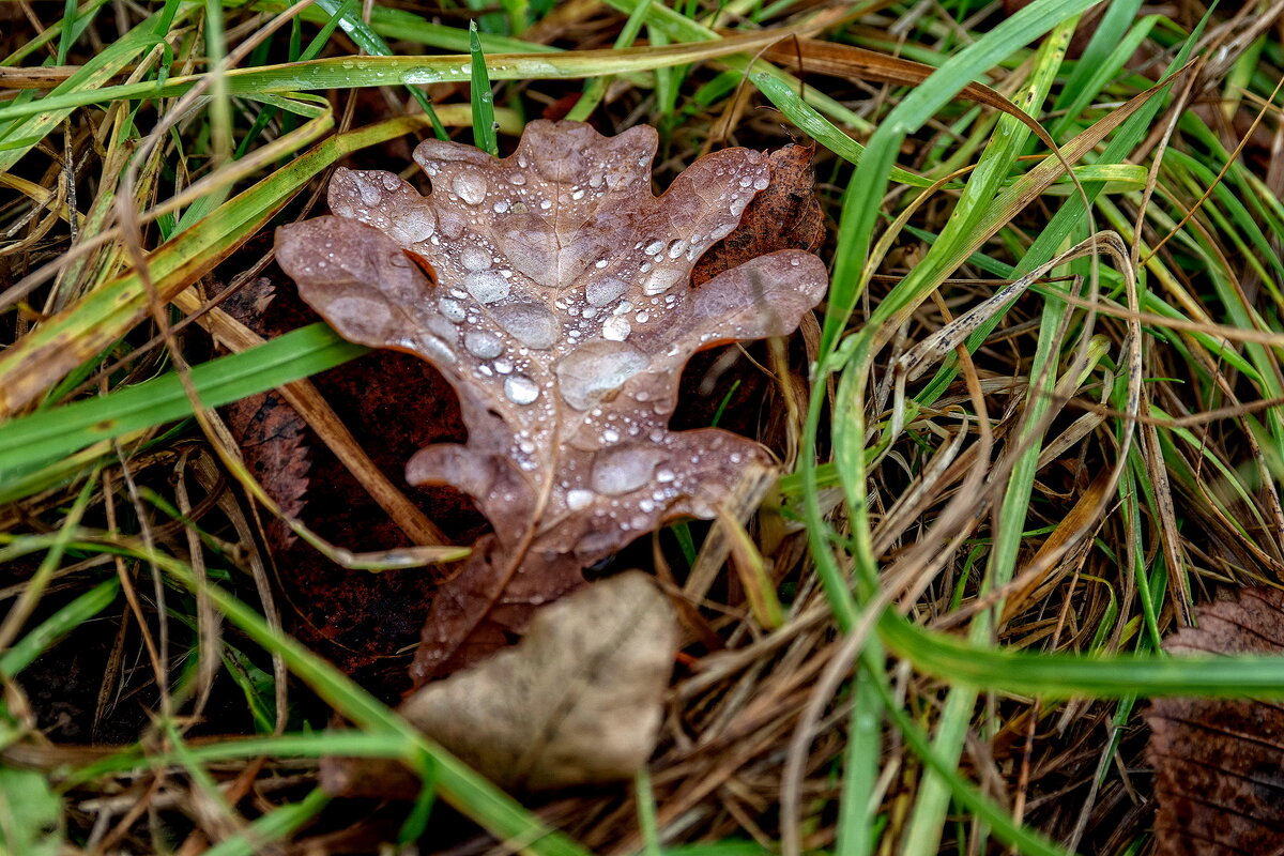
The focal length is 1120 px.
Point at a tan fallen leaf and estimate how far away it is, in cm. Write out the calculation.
Pixel: (547, 697)
Edges: (332, 792), (675, 636)
Size in the image = √((675 − 332)² + (792 − 636)²) = 377 px
True size ≈ 4.4 cm
Distance = focal length × true size / size in the image = 1120 × 4.4 / 377 = 13.1 cm
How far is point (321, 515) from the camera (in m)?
0.161
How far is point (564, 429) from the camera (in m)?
0.154
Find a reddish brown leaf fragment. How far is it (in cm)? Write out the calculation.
Pixel: (551, 340)
Edges: (539, 121), (566, 586)
Size in the image = √((566 − 539)² + (586 − 121)²) = 466 px
True size ≈ 6.7 cm
Distance = focal length × true size / size in the image = 1120 × 6.7 / 466 = 16.1 cm
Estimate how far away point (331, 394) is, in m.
0.165
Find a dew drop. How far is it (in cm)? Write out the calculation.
Pixel: (597, 371)
Edges: (561, 387), (640, 351)
Size in the image = √((640 − 561)² + (387 − 351)²) = 87 px
True size ≈ 1.2 cm
Distance = focal length × true size / size in the image = 1120 × 1.2 / 87 = 15.4 cm
